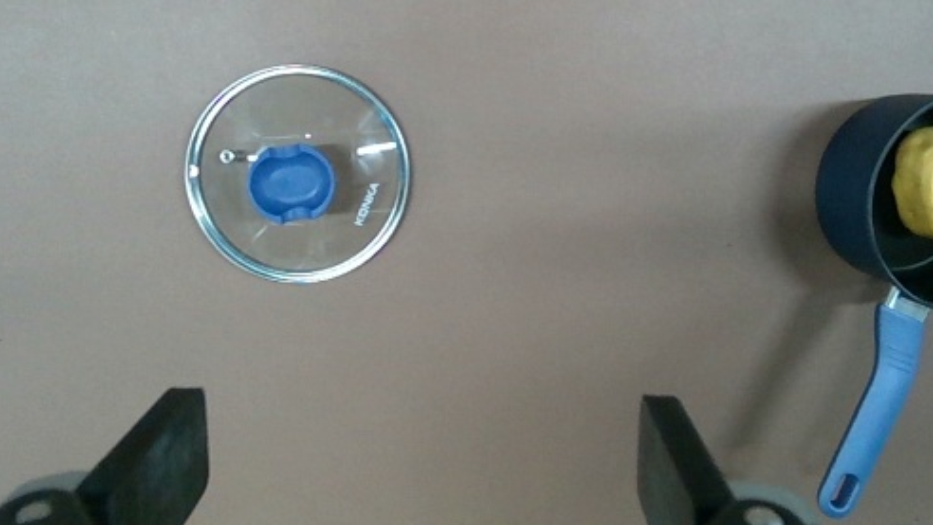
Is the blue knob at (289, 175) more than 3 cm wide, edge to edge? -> Yep
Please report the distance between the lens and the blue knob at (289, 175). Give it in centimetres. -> It's about 54 cm away.
